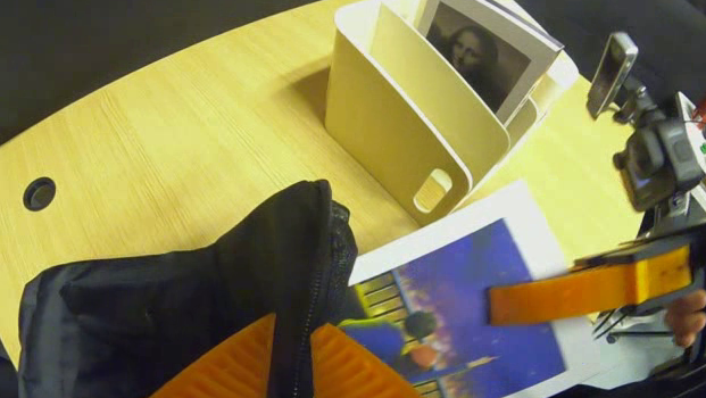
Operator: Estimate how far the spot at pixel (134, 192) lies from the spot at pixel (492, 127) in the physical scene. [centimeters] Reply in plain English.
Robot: The vector from the spot at pixel (492, 127) to the spot at pixel (134, 192) has a length of 45.3cm.
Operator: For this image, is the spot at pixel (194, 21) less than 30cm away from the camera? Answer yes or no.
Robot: No
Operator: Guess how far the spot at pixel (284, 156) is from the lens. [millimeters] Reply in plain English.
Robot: The spot at pixel (284, 156) appears at a camera distance of 481mm.
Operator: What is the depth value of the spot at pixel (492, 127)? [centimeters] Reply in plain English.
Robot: The distance from the camera to the spot at pixel (492, 127) is 38.5cm.
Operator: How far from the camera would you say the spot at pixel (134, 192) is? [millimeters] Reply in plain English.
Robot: Measured from the camera, the spot at pixel (134, 192) is 413mm away.
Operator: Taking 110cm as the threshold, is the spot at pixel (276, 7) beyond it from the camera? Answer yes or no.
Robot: No
